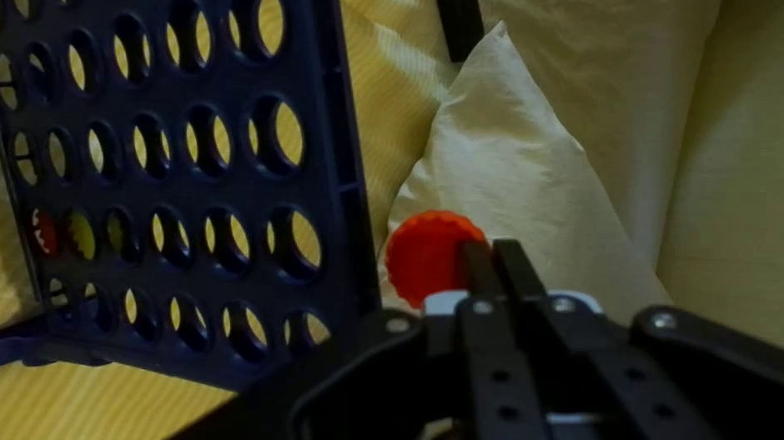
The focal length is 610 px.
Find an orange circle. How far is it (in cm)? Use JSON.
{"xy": [424, 257], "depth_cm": 17.3}
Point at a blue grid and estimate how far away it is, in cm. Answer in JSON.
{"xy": [241, 185], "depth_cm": 20.2}
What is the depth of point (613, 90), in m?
1.033
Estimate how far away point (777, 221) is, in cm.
121.0
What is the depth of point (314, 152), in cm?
18.2
